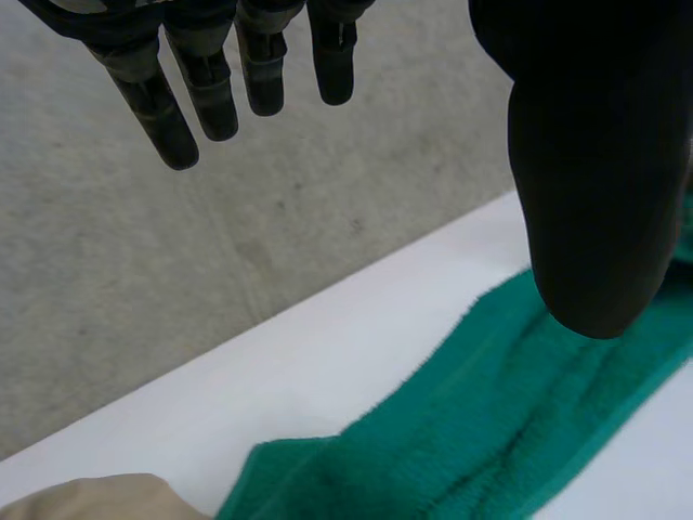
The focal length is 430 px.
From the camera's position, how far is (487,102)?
2.735 feet

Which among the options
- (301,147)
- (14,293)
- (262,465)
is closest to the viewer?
(262,465)

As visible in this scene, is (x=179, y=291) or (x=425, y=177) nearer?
(x=179, y=291)

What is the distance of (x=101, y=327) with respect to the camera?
539 millimetres

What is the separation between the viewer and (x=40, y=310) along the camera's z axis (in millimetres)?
506

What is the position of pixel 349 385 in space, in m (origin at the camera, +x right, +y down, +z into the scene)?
(0.002, 0.124, 0.434)

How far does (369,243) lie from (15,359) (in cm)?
50.9

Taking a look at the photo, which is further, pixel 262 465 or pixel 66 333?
pixel 66 333

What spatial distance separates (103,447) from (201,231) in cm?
28.6

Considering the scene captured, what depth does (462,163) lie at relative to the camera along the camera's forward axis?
81.6 cm

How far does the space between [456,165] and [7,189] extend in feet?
2.256

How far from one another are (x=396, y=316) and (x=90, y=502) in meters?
0.358

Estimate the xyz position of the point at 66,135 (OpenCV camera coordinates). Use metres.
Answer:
(-0.336, -0.153, 0.503)

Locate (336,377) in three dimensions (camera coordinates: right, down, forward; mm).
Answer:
(-12, 121, 452)

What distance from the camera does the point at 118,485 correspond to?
0.293m

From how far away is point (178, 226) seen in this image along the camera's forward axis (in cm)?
57.4

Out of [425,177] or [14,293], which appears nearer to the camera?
[14,293]

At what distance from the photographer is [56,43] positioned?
0.491 metres

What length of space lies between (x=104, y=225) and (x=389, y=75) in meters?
0.499

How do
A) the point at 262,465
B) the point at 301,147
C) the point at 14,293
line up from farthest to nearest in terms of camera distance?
the point at 301,147 > the point at 14,293 > the point at 262,465

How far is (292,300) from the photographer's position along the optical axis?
66.6cm

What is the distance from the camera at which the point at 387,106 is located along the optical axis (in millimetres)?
719

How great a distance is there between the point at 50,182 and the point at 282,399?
0.375 m
